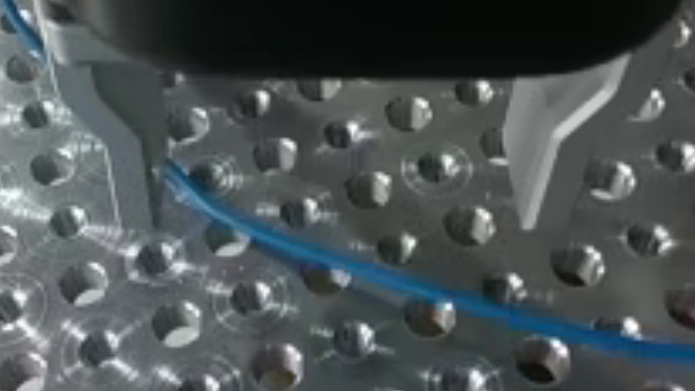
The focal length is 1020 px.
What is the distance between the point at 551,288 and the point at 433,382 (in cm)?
2.8

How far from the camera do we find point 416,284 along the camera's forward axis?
184 mm

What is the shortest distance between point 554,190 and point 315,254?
45mm

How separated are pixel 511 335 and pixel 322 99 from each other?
6.2 cm

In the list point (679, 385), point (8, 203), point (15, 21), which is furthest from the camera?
point (15, 21)

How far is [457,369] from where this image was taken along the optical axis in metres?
0.177

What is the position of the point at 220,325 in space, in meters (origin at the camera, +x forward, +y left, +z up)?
(0.182, 0.023, -0.023)

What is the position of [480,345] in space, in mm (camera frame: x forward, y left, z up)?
(179, -23, -26)

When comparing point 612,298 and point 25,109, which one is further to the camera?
point 25,109

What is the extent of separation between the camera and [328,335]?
0.593ft

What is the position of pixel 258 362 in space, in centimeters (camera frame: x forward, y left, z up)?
(17.8, 1.6, -2.9)

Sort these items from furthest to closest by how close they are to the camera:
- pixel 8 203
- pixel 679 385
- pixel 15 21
pixel 15 21
pixel 8 203
pixel 679 385

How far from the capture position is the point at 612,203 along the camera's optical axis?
0.637ft

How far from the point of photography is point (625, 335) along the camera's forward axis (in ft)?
0.592

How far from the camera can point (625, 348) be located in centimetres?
17.8

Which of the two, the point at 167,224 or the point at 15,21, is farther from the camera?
the point at 15,21

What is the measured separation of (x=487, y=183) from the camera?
19.7 centimetres

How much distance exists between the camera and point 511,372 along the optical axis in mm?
176

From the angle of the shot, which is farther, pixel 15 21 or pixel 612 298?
pixel 15 21

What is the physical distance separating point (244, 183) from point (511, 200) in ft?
0.166

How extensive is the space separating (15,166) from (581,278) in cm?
11.2

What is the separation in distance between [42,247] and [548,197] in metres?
0.094

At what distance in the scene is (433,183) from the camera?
19.7 centimetres
